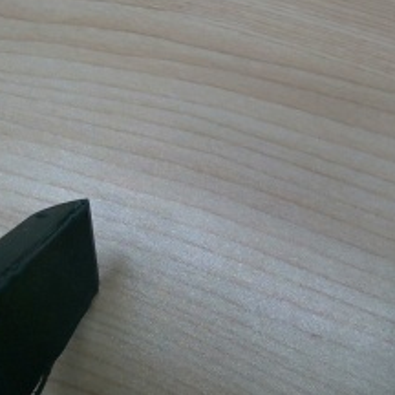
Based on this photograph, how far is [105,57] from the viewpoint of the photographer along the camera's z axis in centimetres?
13.8

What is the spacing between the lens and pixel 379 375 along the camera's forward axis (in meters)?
0.09

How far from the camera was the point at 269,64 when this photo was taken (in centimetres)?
12.9

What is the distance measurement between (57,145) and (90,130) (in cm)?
1.0

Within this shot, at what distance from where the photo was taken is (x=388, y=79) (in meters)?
0.12

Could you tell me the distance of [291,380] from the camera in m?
0.09

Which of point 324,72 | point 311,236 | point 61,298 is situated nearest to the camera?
point 61,298

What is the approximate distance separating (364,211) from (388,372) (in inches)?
1.58

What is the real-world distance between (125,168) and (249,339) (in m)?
0.06

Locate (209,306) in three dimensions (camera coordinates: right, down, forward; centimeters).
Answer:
(0.3, 2.7, 9.9)

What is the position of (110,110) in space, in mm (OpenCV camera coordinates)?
(-27, -27, 128)

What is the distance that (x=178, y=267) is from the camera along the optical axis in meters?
0.10

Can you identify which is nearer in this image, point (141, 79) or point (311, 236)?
point (311, 236)

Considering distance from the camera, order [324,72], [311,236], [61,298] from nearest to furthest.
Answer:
[61,298] < [311,236] < [324,72]

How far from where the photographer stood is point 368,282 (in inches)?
3.79

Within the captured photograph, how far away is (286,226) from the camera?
0.10 m

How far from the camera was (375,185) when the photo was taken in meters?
0.11

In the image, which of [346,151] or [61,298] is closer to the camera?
[61,298]

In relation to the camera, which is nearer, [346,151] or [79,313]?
[79,313]

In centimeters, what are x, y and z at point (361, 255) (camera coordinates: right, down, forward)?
(4.3, 1.5, 9.9)

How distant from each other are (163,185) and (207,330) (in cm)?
4.1

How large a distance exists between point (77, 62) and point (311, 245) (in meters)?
0.10

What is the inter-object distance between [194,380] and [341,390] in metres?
0.03
